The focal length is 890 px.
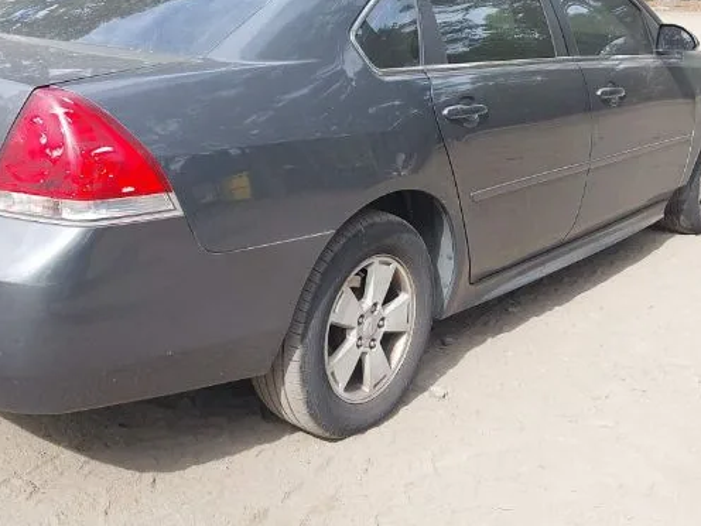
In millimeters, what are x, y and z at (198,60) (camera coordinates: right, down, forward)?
(-446, -597, 2572)

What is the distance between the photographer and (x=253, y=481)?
2767 mm

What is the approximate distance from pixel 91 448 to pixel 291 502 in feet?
2.26

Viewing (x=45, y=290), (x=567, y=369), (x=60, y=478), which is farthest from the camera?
(x=567, y=369)

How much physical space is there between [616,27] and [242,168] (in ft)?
8.68

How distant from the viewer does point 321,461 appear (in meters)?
2.89

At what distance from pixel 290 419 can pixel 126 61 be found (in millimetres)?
1239

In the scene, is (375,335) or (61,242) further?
(375,335)

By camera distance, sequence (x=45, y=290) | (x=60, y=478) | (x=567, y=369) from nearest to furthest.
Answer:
(x=45, y=290) < (x=60, y=478) < (x=567, y=369)

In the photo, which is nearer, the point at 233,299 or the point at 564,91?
the point at 233,299

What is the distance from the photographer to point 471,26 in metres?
3.42

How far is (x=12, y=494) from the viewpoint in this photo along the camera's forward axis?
2.59 meters

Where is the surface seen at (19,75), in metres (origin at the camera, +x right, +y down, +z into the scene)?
(-0.89, -0.50, 2.30)

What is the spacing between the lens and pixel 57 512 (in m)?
2.52

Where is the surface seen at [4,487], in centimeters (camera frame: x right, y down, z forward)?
(-103, 67, 262)

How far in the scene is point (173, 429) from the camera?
302 cm

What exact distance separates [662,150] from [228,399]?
8.69ft

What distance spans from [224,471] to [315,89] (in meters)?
1.21

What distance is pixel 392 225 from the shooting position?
2975 millimetres

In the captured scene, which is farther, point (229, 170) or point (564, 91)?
point (564, 91)

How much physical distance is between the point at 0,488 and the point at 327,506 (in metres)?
0.97

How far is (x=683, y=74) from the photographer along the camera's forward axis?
479cm

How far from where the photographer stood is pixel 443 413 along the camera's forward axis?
326cm
